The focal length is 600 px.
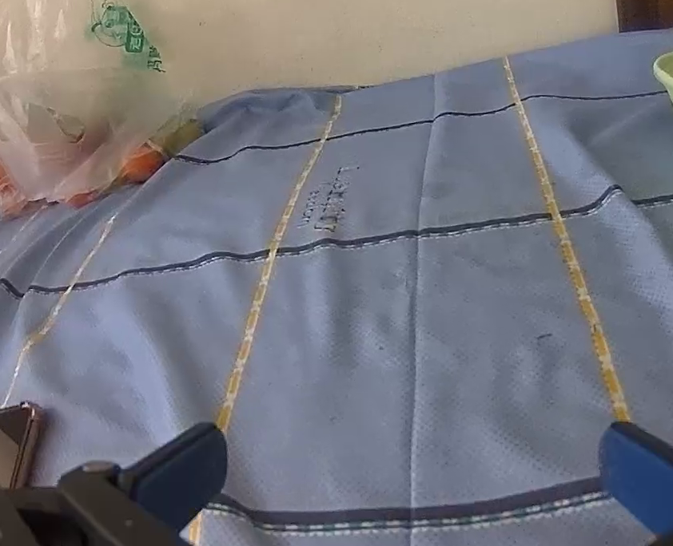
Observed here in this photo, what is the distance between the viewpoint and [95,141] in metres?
0.498

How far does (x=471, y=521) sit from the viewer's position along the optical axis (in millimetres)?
182

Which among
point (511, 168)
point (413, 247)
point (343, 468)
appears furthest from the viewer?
point (511, 168)

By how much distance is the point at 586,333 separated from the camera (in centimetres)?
23.0

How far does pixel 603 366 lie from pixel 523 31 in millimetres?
394

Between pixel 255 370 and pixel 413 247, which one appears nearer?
pixel 255 370

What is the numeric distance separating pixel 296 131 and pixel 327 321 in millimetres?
281

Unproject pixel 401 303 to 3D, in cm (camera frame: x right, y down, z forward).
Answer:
(3.1, 1.5, 28.0)

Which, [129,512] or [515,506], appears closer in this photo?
[129,512]

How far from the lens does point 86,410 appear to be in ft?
0.924

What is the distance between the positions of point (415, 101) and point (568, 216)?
24.3 cm

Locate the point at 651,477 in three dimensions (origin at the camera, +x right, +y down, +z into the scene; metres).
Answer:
(0.061, 0.040, 0.099)

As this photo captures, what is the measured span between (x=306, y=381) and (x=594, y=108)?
289mm

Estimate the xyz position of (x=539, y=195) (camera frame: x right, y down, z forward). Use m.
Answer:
(0.114, -0.044, 0.322)

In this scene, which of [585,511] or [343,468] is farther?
[343,468]

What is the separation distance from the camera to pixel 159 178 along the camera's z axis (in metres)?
0.496

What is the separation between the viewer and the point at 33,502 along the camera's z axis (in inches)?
3.35

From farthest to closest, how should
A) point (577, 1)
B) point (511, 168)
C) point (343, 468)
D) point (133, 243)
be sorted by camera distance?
1. point (577, 1)
2. point (133, 243)
3. point (511, 168)
4. point (343, 468)

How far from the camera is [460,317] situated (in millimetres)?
261

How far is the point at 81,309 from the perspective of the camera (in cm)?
36.4

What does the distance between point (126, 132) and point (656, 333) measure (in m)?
0.470

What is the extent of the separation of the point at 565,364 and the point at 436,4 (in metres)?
0.396

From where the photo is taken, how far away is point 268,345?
0.930 feet
